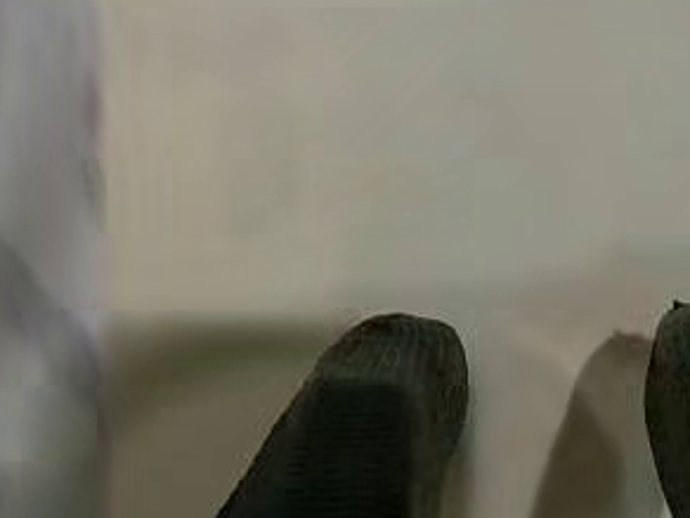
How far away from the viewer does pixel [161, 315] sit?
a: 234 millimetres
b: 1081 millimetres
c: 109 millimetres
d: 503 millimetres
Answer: c
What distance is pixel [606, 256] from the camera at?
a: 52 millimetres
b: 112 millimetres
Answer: b
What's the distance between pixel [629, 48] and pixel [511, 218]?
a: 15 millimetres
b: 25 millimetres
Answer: b
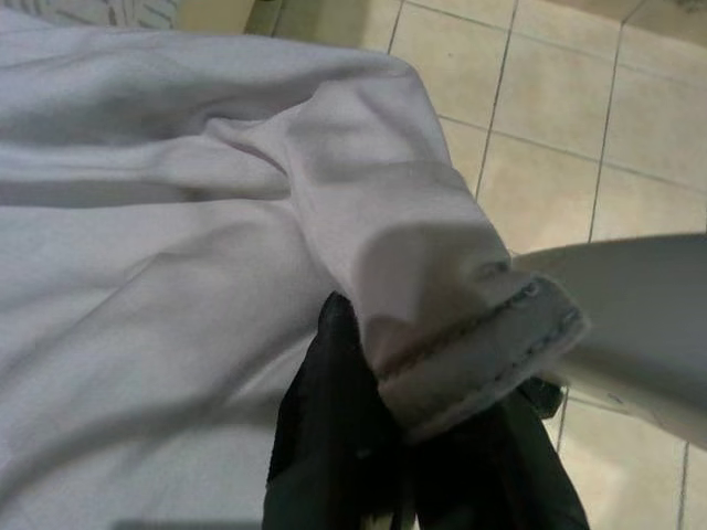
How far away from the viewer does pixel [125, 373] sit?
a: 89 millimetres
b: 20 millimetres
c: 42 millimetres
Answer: a
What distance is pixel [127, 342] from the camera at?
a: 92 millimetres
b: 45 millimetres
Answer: a
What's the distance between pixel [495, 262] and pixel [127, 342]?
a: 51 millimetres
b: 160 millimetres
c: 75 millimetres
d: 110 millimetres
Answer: c
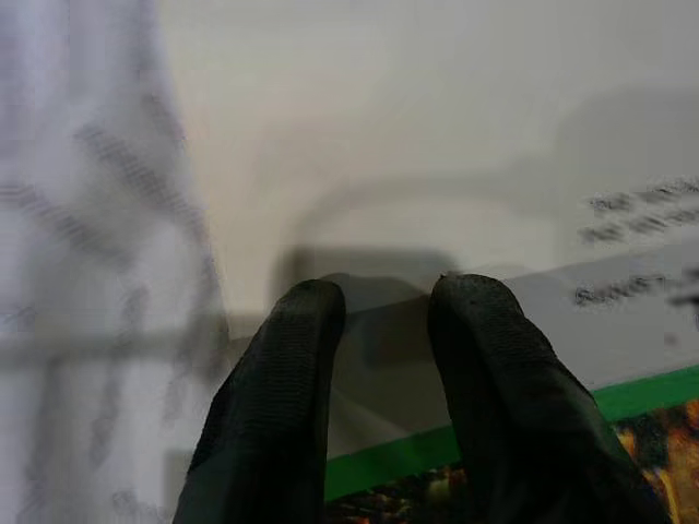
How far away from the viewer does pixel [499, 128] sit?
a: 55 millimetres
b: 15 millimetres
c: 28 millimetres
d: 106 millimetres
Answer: d
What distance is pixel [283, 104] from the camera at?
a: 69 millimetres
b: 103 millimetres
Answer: b
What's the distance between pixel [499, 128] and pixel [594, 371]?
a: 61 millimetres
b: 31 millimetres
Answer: a
